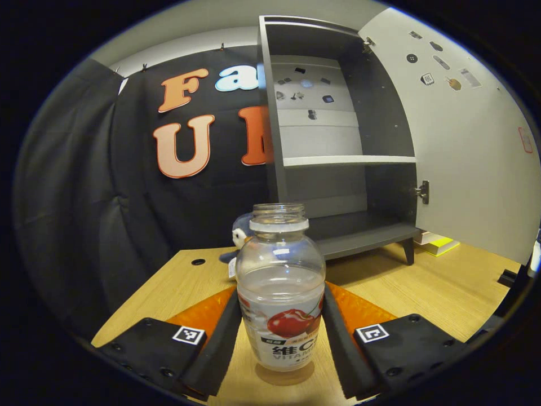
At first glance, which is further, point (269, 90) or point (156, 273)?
point (156, 273)

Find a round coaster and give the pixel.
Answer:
(283, 377)

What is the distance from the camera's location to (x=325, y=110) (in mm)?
572

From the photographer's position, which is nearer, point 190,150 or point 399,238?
point 399,238

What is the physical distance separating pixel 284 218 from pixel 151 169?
2.943ft

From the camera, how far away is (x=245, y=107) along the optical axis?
720mm

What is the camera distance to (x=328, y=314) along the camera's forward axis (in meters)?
0.093

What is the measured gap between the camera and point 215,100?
722 mm

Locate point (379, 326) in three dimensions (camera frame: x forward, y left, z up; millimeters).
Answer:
(58, -54, -71)

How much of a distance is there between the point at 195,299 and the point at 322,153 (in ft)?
2.132

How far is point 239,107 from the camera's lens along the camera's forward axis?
0.733 metres

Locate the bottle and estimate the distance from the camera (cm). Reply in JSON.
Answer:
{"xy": [280, 287], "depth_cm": 9.4}

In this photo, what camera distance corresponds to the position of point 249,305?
0.098m

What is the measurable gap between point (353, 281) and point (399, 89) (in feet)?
1.987

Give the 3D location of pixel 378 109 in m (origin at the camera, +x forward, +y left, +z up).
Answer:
(0.433, -0.345, 0.350)

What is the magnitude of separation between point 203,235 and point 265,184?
39.7 cm

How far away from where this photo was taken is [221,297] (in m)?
0.114

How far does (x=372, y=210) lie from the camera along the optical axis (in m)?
0.575

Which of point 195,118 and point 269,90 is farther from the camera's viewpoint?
point 195,118
